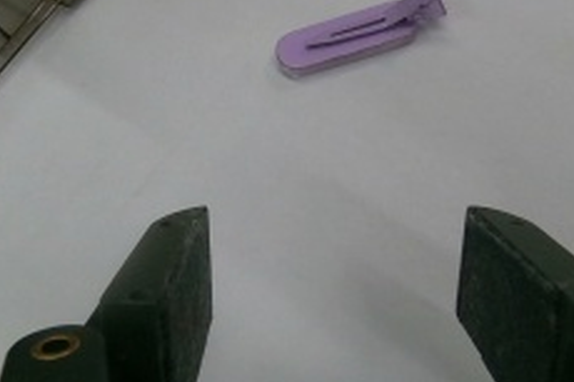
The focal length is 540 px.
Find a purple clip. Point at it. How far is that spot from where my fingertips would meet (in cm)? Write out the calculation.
Where the fingertips would meet: at (336, 251), depth: about 11.2 cm
Purple clip: at (378, 28), depth: about 16.6 cm
Ahead = object depth - fingertip depth = 16.6 - 11.2 = 5.4 cm
Right of the fingertips: about 1.7 cm
Down from the fingertips: about -6.5 cm
Straight-line distance = sqrt(ahead^2 + right^2 + down^2) = sqrt(5.4^2 + 1.7^2 + (-6.5)^2) = 8.6 cm
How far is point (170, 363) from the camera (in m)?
0.072
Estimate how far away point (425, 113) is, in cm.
15.9
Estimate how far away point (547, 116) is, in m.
0.152
